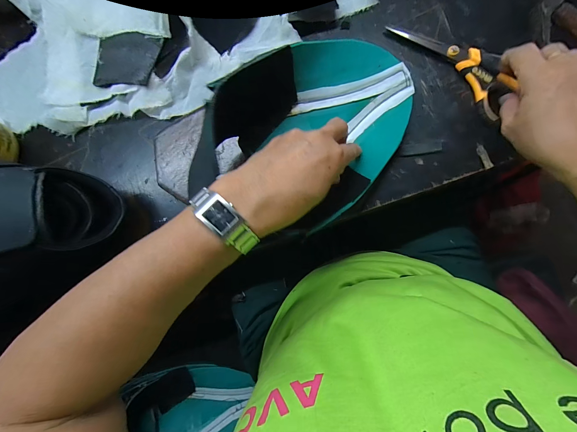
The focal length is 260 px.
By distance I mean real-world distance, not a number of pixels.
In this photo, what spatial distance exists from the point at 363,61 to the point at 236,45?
0.168 metres

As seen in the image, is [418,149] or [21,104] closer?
[418,149]

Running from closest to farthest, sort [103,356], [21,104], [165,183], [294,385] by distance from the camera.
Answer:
[103,356], [294,385], [165,183], [21,104]

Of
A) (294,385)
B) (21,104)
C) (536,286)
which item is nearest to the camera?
(294,385)

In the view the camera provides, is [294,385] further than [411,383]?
Yes

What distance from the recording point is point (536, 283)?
434 millimetres

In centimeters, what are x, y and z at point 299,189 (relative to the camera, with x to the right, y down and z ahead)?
(0.9, -2.1, 20.0)

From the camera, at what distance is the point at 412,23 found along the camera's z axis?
0.325 metres

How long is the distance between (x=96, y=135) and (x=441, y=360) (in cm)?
45.8

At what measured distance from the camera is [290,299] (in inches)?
14.57

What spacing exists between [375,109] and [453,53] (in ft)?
0.396

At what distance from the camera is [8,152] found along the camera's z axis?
0.344 metres

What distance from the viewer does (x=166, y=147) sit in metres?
0.326

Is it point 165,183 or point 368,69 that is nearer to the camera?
point 368,69

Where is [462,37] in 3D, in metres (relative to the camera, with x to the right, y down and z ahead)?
(0.211, -0.217, 0.317)

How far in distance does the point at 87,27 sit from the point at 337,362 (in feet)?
1.677

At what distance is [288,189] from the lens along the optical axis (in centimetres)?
19.5

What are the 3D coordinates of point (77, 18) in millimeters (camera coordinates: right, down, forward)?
(-287, -268, 354)

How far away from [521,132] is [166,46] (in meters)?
0.409

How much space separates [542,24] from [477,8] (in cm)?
7.7

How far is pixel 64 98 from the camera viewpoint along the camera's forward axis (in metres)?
0.353

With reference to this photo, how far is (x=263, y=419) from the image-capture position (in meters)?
0.186

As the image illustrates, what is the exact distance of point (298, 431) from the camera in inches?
6.55
